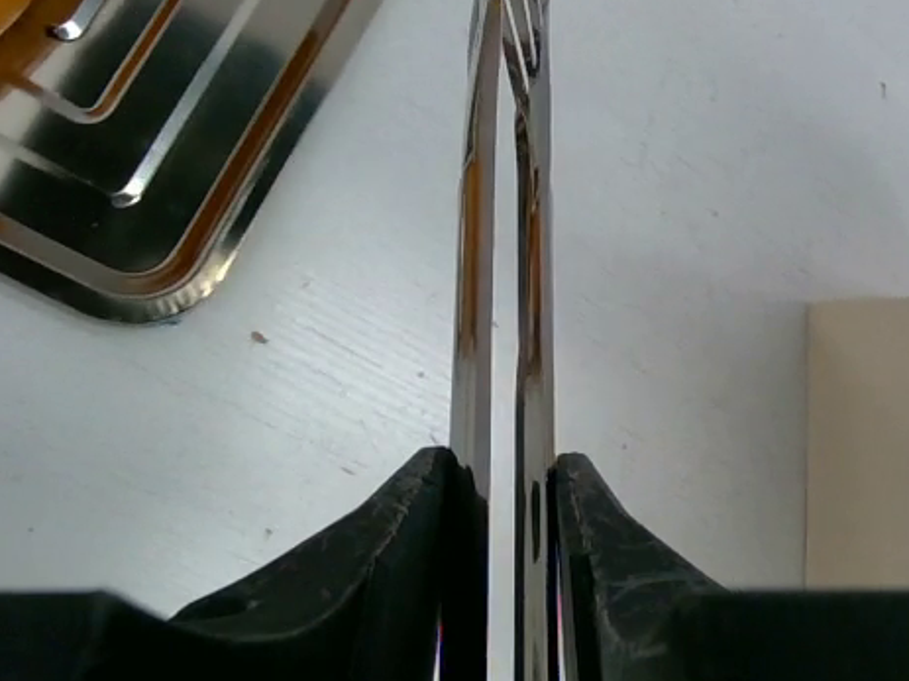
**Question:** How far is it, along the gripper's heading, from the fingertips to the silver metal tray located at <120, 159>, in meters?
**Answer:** Approx. 0.165 meters

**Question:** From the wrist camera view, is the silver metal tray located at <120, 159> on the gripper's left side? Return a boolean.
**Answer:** True

